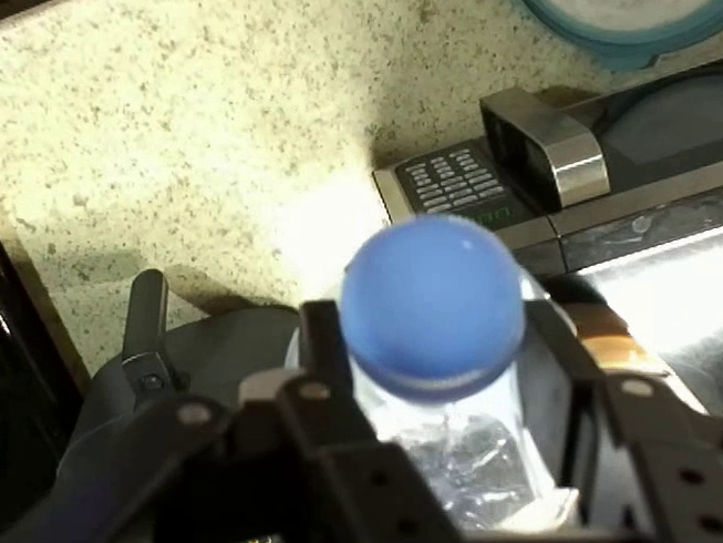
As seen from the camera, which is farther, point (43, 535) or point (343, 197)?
point (343, 197)

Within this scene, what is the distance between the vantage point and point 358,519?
0.298 ft

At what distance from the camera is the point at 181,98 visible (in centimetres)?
71.4

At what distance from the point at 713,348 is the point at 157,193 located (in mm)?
473

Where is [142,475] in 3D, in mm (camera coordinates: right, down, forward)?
(-29, 27, 103)

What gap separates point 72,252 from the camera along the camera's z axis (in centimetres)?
74.8

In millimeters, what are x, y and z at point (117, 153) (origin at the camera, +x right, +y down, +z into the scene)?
(-222, -107, 722)

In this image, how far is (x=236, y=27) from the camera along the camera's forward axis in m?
0.70

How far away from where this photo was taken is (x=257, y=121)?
0.73 metres

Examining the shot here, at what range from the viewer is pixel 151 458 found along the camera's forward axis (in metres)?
0.11

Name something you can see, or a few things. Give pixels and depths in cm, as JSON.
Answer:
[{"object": "blue cap", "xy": [434, 299], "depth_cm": 15.2}]

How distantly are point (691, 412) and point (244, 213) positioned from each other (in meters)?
0.65

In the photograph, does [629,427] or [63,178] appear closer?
[629,427]

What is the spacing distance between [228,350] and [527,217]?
30.0 centimetres

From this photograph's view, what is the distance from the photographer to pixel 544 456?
15.5cm

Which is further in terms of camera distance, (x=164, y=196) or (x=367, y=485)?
(x=164, y=196)

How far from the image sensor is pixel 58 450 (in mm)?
761

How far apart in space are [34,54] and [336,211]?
11.86 inches
